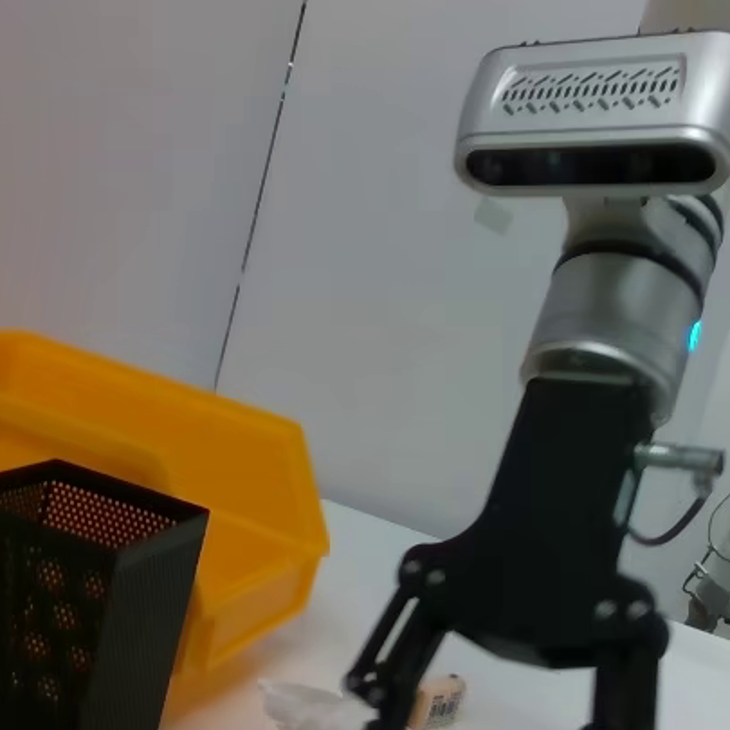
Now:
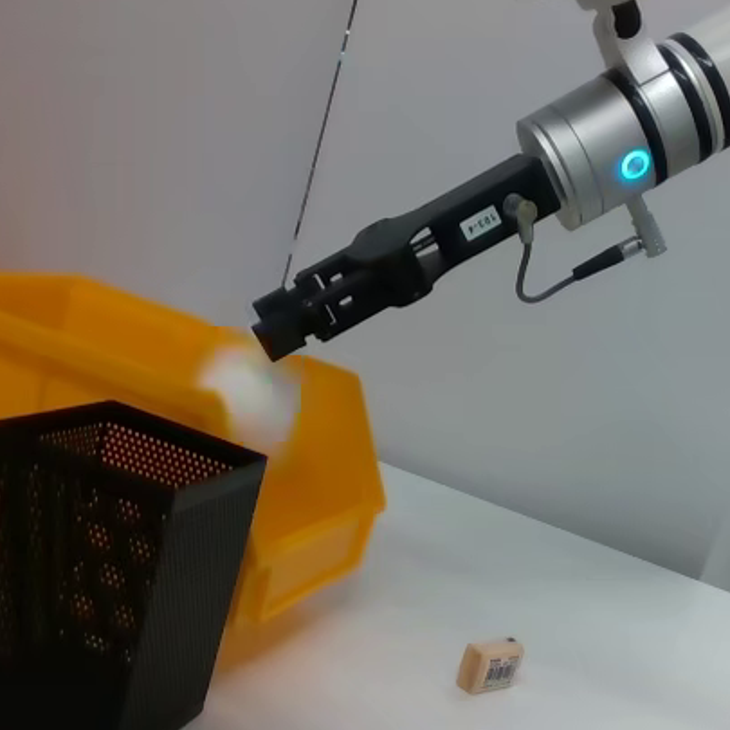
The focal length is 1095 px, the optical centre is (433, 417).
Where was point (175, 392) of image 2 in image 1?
[119, 449]
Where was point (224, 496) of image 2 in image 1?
[168, 551]
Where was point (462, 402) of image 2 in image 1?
[406, 440]
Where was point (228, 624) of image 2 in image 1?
[174, 673]
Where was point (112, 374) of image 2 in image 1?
[57, 432]
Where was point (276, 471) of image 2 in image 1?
[220, 520]
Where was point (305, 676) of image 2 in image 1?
[252, 721]
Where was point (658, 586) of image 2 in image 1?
hidden
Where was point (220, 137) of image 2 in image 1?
[162, 190]
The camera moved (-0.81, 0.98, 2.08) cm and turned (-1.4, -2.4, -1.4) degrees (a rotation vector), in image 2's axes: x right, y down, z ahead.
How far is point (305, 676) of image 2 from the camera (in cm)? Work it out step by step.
Same point in image 1: (252, 721)
Lens distortion: small
Without the rotation = (252, 721) rotated by (1.4, 2.4, 1.4) degrees = (293, 687)
Shift in x = 293 - 305 = -12 px
Pixels from centre = 293 - 433 = -140 px
Depth = (focal length · move right - pixels from centre · move ahead) / shift = (1095 · (-0.81) - (-140) · 2.08) / (-12) = (-886.95 - (-291.2)) / (-12) = -595.75 / (-12) = 49.6 cm
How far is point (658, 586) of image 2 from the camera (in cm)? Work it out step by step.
Same point in image 1: hidden, so can't triangulate
Depth by eye ≈ 78.0 cm
